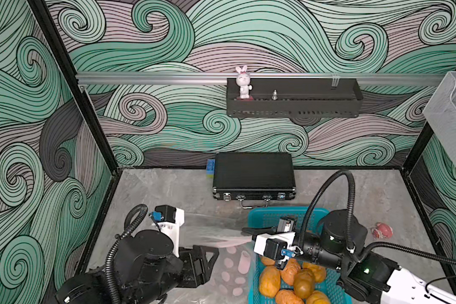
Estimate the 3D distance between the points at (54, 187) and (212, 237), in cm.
57.7
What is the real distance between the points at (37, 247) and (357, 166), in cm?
114.3
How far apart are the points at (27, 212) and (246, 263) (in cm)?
58.2
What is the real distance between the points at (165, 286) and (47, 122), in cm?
67.6
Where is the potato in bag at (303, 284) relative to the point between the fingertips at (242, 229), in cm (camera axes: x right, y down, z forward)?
16.2, 17.0, 20.0
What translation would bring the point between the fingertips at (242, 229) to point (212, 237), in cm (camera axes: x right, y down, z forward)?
-5.9, 1.6, -0.2
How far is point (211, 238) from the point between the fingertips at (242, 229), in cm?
6.5
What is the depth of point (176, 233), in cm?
54.1
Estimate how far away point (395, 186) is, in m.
1.19
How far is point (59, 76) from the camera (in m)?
0.93
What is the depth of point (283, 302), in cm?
84.2
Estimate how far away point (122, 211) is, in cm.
111.2
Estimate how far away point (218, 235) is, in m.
0.63
